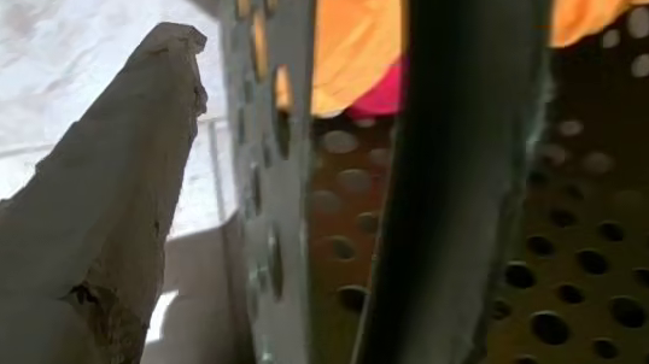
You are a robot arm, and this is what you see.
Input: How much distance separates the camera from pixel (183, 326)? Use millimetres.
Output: 597 mm
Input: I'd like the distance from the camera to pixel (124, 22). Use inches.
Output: 19.4 in
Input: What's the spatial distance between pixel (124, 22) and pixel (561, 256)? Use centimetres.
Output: 30.4 cm
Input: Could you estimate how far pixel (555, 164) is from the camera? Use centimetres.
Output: 40.1 cm
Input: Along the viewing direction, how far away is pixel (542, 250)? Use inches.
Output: 14.2 in
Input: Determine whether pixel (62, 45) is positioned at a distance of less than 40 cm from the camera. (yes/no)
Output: no
